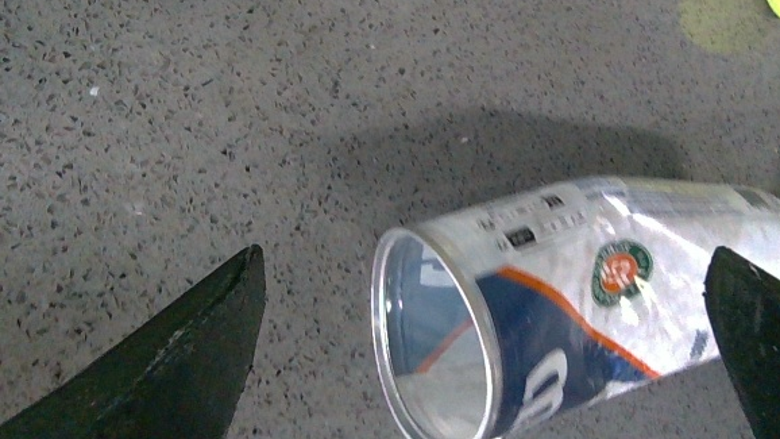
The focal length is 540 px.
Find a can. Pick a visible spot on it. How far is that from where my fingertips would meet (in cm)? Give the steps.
Where the fingertips would meet: at (478, 270), depth ~ 10.2 cm
Can: at (526, 307), depth ~ 16.7 cm
Forward = object depth - fingertip depth = 16.7 - 10.2 = 6.5 cm
Right of the fingertips ~ 2.1 cm
Down from the fingertips ~ 2.5 cm
Total distance = sqrt(forward**2 + right**2 + down**2) = sqrt(6.5**2 + 2.1**2 + 2.5**2) = 7.3 cm
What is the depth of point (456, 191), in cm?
23.7
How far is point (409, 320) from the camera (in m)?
0.214
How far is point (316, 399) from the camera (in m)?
0.201
